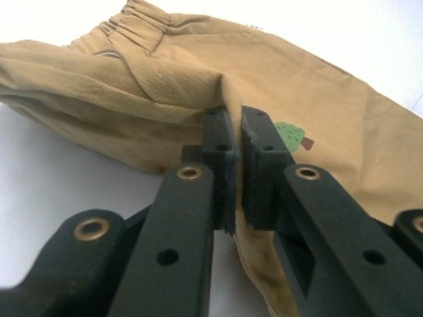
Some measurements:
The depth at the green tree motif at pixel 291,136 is twenty centimetres.
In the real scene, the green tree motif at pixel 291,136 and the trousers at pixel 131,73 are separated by twelve centimetres, point to point.
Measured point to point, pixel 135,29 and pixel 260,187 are nineteen centimetres apart.
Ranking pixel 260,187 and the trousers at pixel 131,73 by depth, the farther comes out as the trousers at pixel 131,73.
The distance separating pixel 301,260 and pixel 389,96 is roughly twenty-six centimetres.
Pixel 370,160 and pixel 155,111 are seventeen centimetres apart.
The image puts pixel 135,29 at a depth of twenty-three centimetres.
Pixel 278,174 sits nine centimetres from the camera.
